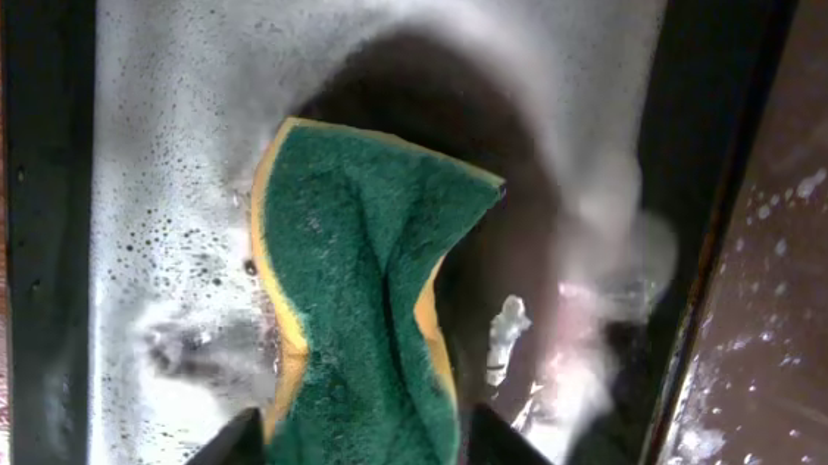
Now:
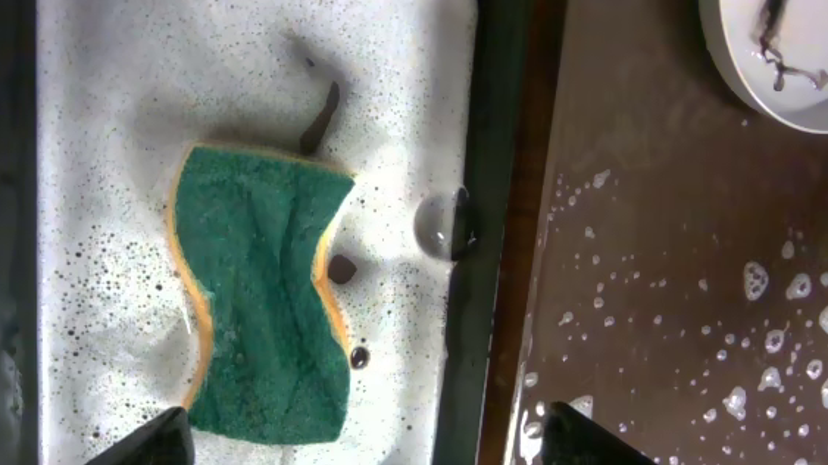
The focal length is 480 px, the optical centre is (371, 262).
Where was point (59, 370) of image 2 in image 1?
[112, 383]
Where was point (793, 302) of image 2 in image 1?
out of view
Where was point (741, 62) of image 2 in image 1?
out of view
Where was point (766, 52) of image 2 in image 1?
out of view
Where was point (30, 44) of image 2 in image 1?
out of view
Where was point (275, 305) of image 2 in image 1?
[380, 335]
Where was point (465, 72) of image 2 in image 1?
[650, 31]
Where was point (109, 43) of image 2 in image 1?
out of view
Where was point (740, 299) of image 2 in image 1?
out of view
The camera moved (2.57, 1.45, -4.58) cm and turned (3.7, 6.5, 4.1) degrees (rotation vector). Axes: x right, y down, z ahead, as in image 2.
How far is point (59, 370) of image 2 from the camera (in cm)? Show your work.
In image 1: (112, 383)
Lens distortion: small
Without the rotation = (112, 383) rotated by (-3.7, -6.5, -4.1) degrees = (42, 449)
Parallax in y = 449 - 370 = 79 px
Pixels from centre = 449 - 262 = 187 px
Depth = (focal length × move down - pixels from centre × move ahead) / parallax = (480 × 1.45 - 187 × (-4.58)) / 79 = (696 - (-856.46)) / 79 = 1552.46 / 79 = 19.7 cm
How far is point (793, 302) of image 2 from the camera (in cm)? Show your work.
In image 1: out of view, so can't triangulate
Depth ≈ 29.5 cm
